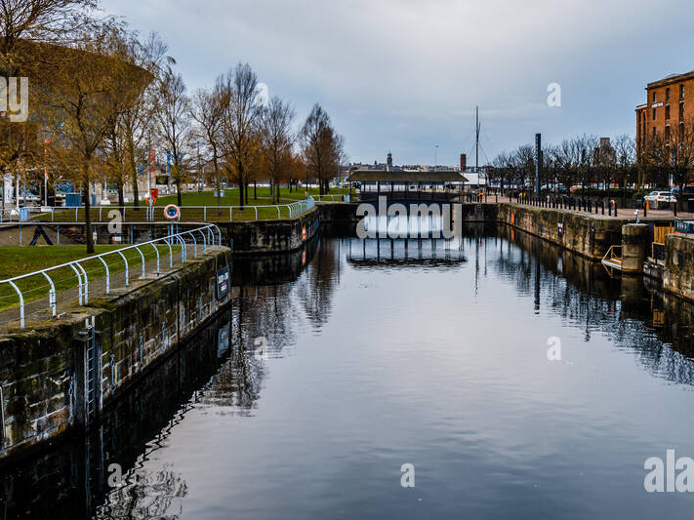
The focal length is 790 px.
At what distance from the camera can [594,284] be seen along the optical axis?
128 feet

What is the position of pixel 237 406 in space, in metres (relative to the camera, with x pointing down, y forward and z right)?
(3.41, 18.61, -2.52)

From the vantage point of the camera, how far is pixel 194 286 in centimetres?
2747

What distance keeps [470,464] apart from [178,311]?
44.0ft

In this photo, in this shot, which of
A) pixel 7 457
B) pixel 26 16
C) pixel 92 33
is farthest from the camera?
pixel 92 33

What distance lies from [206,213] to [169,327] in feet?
106

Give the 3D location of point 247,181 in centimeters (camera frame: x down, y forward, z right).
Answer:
(-720, 7410, -909)

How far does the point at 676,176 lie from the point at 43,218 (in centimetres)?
4777

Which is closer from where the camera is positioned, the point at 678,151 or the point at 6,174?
the point at 6,174

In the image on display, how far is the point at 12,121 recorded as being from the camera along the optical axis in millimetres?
22946

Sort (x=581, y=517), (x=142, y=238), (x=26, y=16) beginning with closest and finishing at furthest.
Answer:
(x=581, y=517)
(x=26, y=16)
(x=142, y=238)

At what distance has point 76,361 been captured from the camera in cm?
1580

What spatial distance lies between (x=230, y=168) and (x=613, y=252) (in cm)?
3383

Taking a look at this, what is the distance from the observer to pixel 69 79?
28.0 metres

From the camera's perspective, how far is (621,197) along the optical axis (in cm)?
7738

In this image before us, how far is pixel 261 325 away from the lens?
29457 millimetres

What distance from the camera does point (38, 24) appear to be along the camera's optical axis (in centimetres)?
2358

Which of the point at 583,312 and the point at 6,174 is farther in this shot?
the point at 583,312

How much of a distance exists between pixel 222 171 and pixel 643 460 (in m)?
66.7

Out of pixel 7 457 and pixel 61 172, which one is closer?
pixel 7 457

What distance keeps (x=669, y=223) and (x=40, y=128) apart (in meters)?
33.0

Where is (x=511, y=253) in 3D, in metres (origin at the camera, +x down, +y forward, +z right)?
(-0.51, 58.46, 12.39)

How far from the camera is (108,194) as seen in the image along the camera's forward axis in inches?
2807
